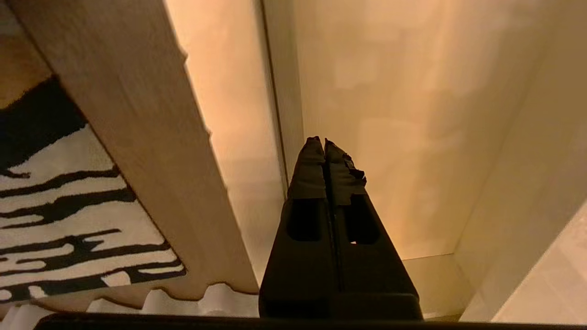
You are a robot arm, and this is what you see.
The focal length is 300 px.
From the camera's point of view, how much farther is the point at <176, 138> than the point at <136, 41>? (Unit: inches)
4.5
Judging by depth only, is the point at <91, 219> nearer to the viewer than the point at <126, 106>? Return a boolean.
false
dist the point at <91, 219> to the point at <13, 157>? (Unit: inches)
7.5
